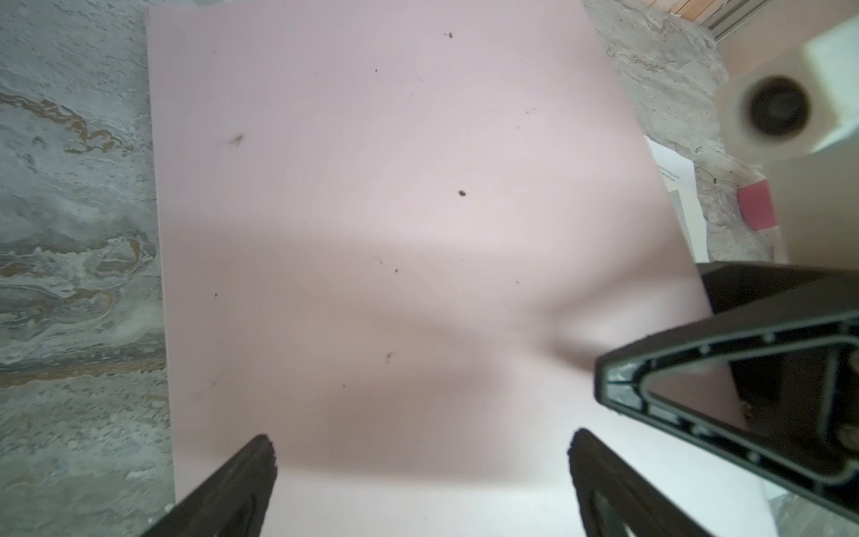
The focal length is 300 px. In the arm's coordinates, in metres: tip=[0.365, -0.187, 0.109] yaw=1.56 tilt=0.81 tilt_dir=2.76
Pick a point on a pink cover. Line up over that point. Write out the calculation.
Pink cover: pixel (422, 237)
Where the gripper would land: (359, 411)
Gap right in the image: about 0.006 m
Gap up in the image: about 0.073 m
Image right, in the arm's axes = (cos(yaw), sin(yaw)) = (cos(1.56), sin(1.56)) = (0.011, 1.000)
Image up, in the arm's axes = (-sin(yaw), cos(yaw)) = (-1.000, 0.011)
Move = gap right * image right + gap up * image up = 0.006 * (0.011, 1.000) + 0.073 * (-1.000, 0.011) = (-0.073, 0.007) m
New position = tip + move = (0.365, -0.187) + (-0.073, 0.007) = (0.292, -0.180) m
Length of the move = sqrt((-0.073)^2 + 0.007^2) = 0.073 m
Lined up already (within 0.02 m)? 0.073 >= 0.02, so no
